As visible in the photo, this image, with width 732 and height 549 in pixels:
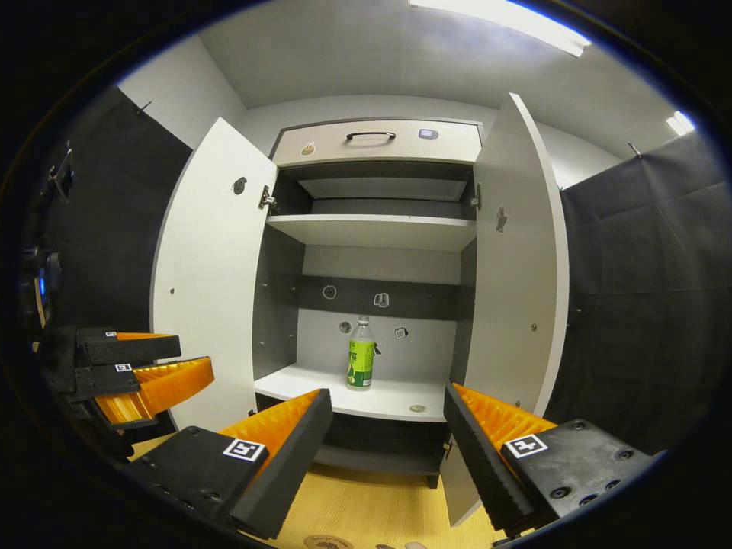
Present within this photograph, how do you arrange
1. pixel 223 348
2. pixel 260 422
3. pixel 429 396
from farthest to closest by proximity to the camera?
1. pixel 429 396
2. pixel 223 348
3. pixel 260 422

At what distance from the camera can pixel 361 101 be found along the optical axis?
1.576m

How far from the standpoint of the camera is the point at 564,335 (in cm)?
15.3

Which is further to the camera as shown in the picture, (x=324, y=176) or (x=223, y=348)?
(x=324, y=176)

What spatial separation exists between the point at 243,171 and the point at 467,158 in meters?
0.483

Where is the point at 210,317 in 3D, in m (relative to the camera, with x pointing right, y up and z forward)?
(-0.282, -0.085, 0.370)

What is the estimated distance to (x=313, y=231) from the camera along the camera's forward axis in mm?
593

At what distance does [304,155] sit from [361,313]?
0.499 m

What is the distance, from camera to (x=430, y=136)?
19.14 inches

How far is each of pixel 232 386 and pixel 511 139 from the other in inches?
27.23

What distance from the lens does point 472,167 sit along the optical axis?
1.531ft

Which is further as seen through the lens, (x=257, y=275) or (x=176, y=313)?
(x=257, y=275)

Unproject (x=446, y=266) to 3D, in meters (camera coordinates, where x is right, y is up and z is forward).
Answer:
(0.220, 0.026, 0.641)

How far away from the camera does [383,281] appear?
669 millimetres

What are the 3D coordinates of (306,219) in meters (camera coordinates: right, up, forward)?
(-0.131, 0.138, 0.515)

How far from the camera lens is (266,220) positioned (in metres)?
0.532

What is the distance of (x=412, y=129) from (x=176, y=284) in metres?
0.623

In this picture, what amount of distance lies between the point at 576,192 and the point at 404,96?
1.665 metres

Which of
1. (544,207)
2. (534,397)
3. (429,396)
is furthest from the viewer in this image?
(429,396)

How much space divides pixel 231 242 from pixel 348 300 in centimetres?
37.0

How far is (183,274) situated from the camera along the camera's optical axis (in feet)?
1.011

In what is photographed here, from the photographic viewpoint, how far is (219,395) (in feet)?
1.179
